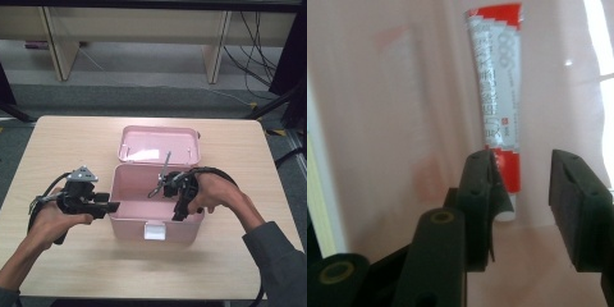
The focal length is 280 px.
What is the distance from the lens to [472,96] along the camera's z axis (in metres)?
0.18

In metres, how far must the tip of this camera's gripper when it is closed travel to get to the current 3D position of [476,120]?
0.07

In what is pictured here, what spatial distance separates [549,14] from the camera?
0.16 meters

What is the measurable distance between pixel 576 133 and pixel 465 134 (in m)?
0.07

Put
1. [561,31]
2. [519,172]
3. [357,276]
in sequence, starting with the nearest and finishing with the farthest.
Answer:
1. [357,276]
2. [561,31]
3. [519,172]

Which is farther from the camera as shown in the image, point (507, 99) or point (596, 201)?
point (507, 99)

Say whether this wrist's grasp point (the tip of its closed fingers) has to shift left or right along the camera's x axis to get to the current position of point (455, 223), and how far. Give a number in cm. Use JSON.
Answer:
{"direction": "left", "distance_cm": 2.4}

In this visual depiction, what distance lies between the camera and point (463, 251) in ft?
0.18

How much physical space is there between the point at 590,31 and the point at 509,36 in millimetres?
47

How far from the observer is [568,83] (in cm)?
16.3

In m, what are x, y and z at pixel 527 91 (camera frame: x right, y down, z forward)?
(0.042, -0.039, 0.170)

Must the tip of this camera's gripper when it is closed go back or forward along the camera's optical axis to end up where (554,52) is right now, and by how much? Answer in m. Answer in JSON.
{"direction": "forward", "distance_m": 0.051}

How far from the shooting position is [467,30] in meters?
0.17

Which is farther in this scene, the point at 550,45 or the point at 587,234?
the point at 550,45

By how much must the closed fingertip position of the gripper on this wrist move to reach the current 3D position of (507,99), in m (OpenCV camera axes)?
(0.006, -0.040, 0.058)

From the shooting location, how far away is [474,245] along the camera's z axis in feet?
0.23

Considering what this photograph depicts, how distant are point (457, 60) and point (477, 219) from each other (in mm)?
127

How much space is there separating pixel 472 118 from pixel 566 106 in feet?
0.19

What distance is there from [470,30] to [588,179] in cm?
12.5

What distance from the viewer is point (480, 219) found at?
68 millimetres

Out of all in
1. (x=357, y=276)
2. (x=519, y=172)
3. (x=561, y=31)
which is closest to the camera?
(x=357, y=276)

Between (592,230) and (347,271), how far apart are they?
57mm

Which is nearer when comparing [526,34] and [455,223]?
[455,223]

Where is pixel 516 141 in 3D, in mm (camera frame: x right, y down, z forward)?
(36, -8, 174)

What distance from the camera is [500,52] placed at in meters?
0.16

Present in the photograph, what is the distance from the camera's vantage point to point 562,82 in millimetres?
164

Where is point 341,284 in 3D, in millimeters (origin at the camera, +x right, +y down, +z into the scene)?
(-22, 24, 54)
